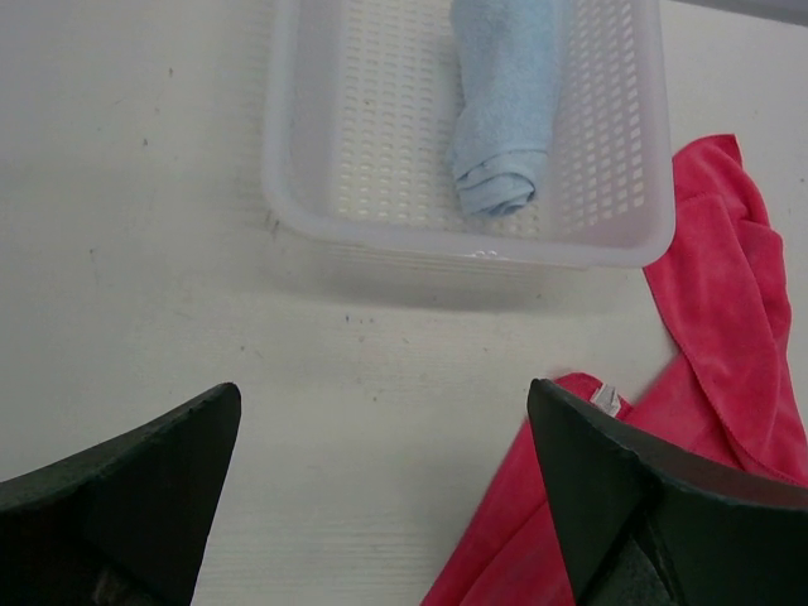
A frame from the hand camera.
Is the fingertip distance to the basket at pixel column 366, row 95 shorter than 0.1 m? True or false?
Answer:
false
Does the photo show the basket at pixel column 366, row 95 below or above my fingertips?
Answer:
above
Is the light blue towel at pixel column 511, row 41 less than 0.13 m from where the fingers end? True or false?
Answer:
false
